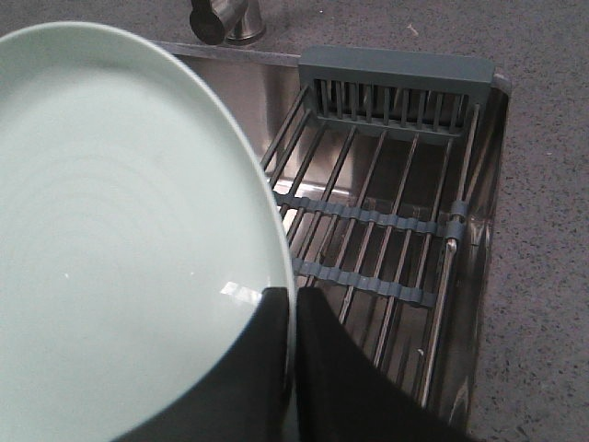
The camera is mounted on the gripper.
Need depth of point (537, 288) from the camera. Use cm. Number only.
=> 29.3
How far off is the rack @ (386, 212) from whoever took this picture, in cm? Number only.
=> 44.7
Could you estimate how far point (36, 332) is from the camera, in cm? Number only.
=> 16.3
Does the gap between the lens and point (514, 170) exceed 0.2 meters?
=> Yes
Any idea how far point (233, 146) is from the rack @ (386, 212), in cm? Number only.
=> 32.0
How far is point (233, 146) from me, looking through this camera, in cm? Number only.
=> 14.8
